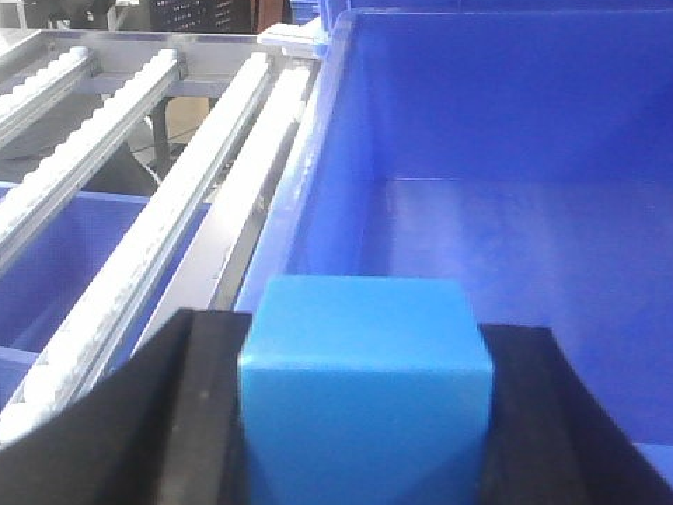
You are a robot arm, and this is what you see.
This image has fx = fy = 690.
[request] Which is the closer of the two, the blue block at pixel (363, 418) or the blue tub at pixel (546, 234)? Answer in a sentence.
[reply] I'd say the blue block.
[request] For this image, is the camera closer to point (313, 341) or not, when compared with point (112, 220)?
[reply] Yep.
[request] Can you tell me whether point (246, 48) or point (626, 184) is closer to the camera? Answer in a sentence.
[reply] It looks like point (626, 184) is nearer.
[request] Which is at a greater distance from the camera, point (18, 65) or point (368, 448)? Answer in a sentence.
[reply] It's point (18, 65).
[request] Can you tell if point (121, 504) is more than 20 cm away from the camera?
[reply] Nope.
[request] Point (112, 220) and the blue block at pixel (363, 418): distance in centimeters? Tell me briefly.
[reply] approx 108.3 cm
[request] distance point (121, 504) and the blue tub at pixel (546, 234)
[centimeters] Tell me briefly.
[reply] Roughly 55.9 cm.
